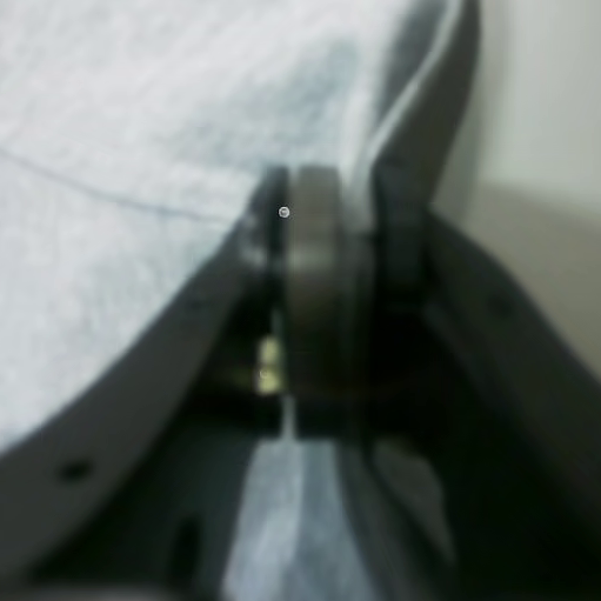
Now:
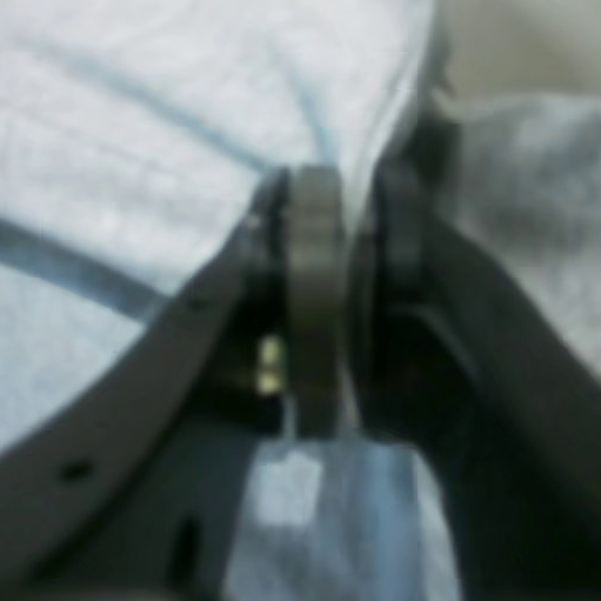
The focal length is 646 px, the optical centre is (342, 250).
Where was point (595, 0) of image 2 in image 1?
hidden
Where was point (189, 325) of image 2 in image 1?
on the gripper
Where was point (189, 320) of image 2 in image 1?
on the gripper
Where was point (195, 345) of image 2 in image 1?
on the gripper
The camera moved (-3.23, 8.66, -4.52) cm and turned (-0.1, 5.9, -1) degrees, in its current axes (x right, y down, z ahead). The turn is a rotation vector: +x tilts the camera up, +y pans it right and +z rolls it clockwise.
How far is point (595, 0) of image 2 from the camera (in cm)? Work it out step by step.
Match in image 1: hidden, so can't triangulate
Depth: about 14.3 cm
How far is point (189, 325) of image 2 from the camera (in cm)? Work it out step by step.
Match in image 1: it moves with the camera, so can't triangulate
Depth: about 8.2 cm
